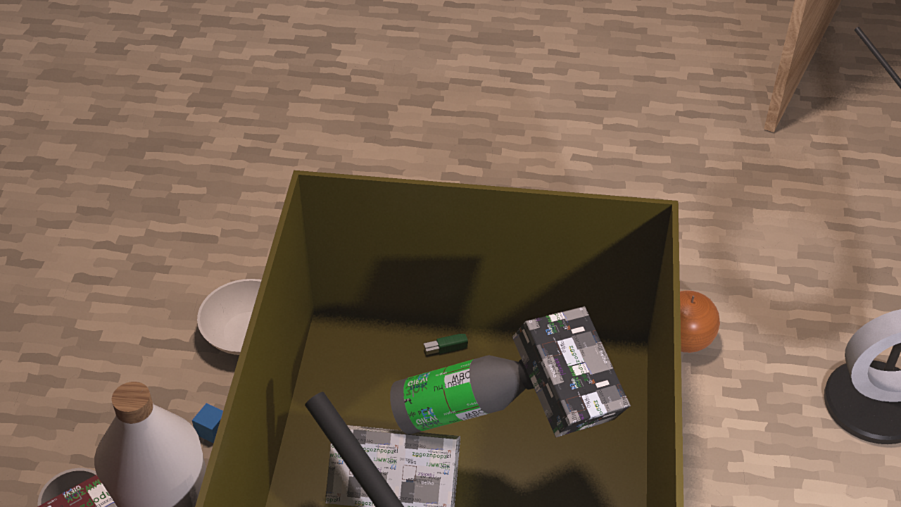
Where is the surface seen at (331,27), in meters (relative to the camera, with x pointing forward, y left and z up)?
(1.860, 0.176, 0.333)

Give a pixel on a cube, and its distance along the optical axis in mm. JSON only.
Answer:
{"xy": [208, 422], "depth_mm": 1335}

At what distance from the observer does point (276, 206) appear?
159.9 centimetres

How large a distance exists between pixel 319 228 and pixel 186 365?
8.82 inches

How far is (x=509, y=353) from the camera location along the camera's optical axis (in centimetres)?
143.2

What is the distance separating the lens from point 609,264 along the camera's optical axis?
4.468 feet

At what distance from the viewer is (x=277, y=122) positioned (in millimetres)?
1712

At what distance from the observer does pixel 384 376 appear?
1.41 metres

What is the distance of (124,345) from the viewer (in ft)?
4.73

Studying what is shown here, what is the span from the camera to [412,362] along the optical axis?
1422 mm

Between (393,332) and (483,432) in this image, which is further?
(393,332)

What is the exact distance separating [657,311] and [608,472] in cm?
17.9

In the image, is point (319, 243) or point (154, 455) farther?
point (319, 243)

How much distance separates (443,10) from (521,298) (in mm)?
635

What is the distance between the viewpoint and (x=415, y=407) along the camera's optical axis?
1.22m

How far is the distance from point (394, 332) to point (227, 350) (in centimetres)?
19.2

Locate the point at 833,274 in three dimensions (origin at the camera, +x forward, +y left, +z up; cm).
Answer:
(152.1, -46.1, -2.6)

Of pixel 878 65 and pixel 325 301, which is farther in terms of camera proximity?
pixel 878 65
